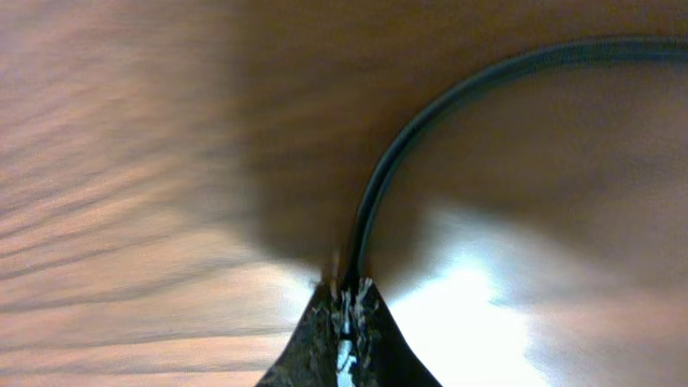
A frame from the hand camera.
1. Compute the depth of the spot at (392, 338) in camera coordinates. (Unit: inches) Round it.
Around 3 inches.
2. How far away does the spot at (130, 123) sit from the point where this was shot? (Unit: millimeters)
Around 91 millimeters.
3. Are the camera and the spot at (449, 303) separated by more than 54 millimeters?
Yes.
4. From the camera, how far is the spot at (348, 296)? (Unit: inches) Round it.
Around 3 inches.
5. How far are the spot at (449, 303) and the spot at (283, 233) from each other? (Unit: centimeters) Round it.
Around 5 centimeters.
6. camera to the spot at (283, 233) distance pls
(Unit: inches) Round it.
Around 4 inches.
